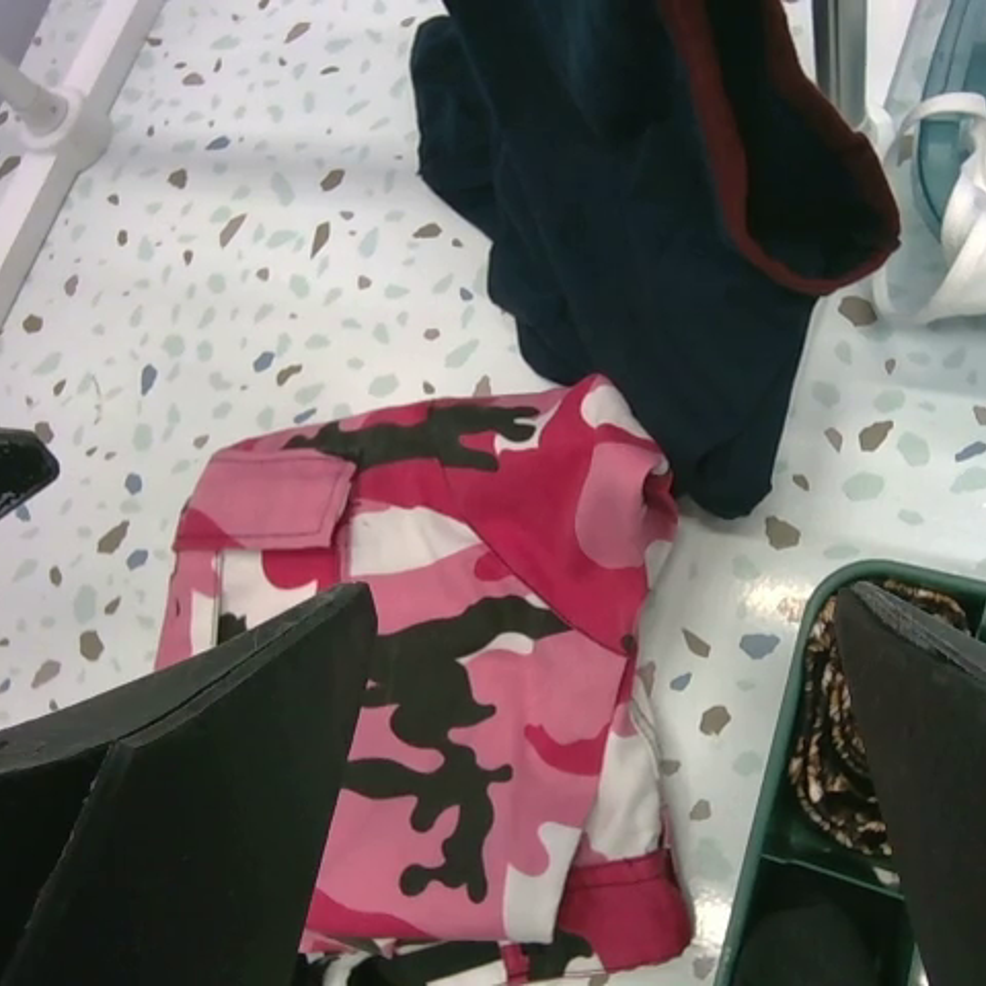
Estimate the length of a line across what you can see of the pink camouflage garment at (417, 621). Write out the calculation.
Real span ≈ 26.0 cm
Edges: (411, 404), (427, 940)
Apparent span = √((427 - 411)² + (940 - 404)²) = 536 px
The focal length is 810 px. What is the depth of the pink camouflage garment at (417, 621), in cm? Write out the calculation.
Depth = focal length × real span / apparent span = 810 × 26.0 / 536 = 39.3 cm
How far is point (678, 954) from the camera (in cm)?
35.1
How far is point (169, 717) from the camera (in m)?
0.083
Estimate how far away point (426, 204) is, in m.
0.517
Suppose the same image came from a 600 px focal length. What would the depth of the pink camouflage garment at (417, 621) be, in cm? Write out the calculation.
Depth = focal length × real span / apparent span = 600 × 26.0 / 536 = 29.1 cm
